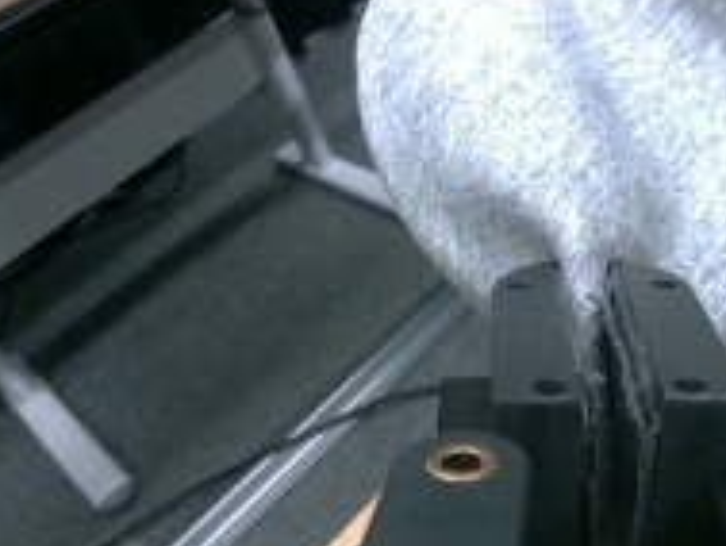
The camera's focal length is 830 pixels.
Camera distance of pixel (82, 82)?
1.92m
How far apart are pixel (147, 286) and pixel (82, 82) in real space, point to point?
0.46m
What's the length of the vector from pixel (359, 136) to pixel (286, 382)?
0.67m
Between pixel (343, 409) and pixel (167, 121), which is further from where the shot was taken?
pixel (167, 121)
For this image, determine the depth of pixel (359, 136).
1.92m
